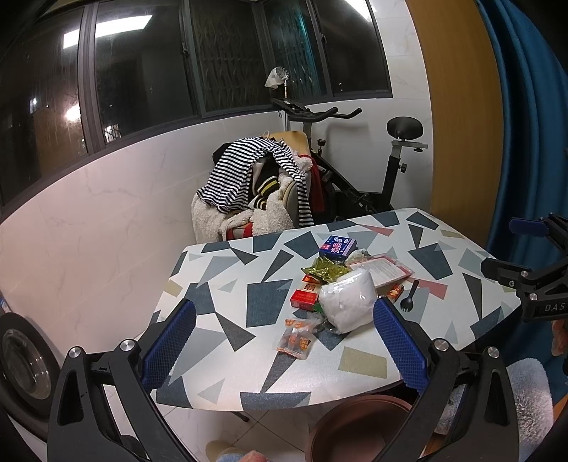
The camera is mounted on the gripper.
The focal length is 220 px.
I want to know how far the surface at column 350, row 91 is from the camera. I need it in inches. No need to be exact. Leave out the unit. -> 50
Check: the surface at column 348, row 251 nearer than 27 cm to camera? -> no
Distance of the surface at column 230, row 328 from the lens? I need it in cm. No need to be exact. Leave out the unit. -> 44
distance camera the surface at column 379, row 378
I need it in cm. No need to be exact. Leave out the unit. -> 28
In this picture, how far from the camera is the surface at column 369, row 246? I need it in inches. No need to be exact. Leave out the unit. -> 24
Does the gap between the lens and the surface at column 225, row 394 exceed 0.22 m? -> yes
